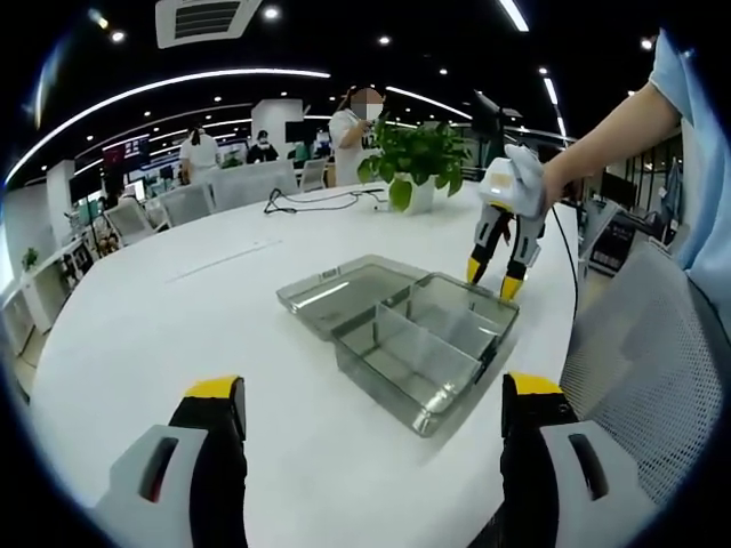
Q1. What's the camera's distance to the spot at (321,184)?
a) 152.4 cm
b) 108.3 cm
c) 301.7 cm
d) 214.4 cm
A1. c)

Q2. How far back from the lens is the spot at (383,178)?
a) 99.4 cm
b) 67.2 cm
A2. b)

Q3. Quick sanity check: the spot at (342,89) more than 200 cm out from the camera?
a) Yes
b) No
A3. a)

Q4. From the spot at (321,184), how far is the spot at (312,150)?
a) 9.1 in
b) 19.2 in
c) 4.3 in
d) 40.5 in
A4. d)

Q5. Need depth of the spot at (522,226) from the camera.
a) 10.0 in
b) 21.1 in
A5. a)

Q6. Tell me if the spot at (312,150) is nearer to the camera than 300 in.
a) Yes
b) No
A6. a)

